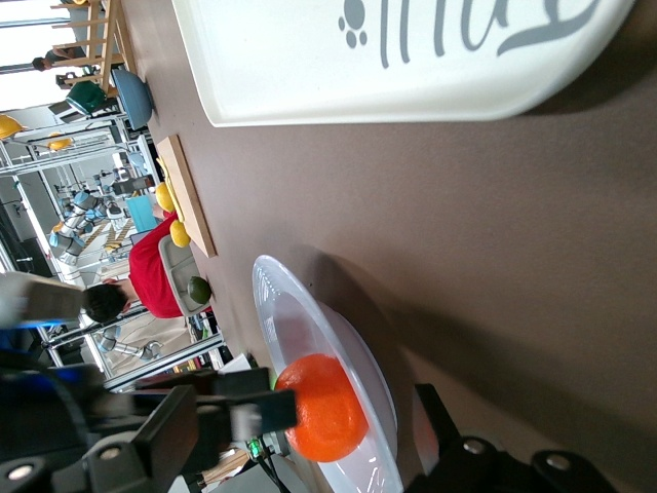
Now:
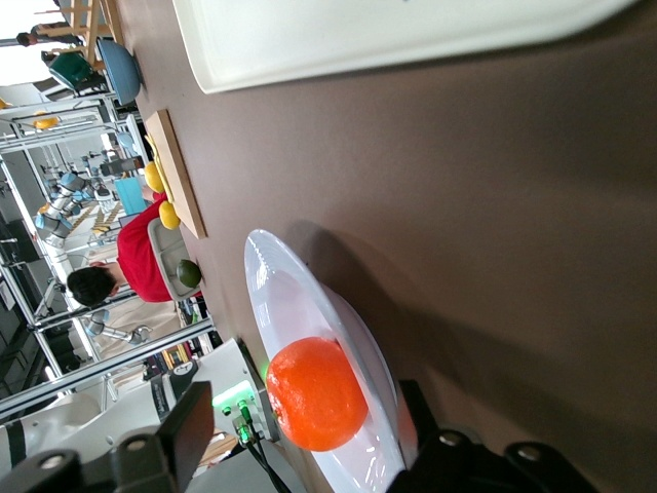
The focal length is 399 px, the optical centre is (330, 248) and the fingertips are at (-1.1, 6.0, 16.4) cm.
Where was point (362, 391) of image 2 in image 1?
[361, 406]
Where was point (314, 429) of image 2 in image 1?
[319, 441]
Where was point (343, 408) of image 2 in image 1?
[345, 421]
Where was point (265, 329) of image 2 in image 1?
[272, 345]
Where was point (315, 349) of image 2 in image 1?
[318, 366]
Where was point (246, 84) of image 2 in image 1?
[252, 124]
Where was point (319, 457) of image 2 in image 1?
[325, 468]
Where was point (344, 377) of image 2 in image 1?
[345, 392]
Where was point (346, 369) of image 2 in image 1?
[347, 384]
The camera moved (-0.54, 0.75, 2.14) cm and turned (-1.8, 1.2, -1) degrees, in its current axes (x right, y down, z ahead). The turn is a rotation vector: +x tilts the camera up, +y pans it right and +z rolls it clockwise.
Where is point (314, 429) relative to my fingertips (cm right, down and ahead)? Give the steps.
Same point in image 1: (319, 441)
Lens distortion: small
With the camera's turn undone = (319, 441) rotated by (1.8, -1.2, 1) degrees = (308, 426)
Parallax in x = 308 - 314 = -6 px, too small to triangulate
Depth by eye ≈ 22.8 cm
Right of the camera ≈ -0.9 cm
Down from the camera ≈ 10.5 cm
Offset = (right, down, depth) - fingertips = (-0.9, 10.5, 22.8) - (-1.1, 6.0, 16.4) = (0.2, 4.5, 6.4) cm
Between the fingers? no
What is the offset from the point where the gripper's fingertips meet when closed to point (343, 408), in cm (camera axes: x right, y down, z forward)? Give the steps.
Same point in image 1: (345, 421)
Lens distortion: small
With the camera's turn undone = (345, 421) rotated by (1.8, -1.2, 1) degrees = (334, 406)
Parallax in x = 334 - 343 = -9 px, too small to triangulate
Depth by eye ≈ 22.6 cm
Right of the camera = (x - centre x) × depth / focal length = (343 - 330) × 22.6 / 399 = 0.7 cm
Down from the camera = (y - centre y) × depth / focal length = (408 - 248) × 22.6 / 399 = 9.1 cm
Offset = (right, down, depth) - fingertips = (0.7, 9.1, 22.6) - (-1.1, 6.0, 16.4) = (1.8, 3.1, 6.2) cm
Between the fingers? no
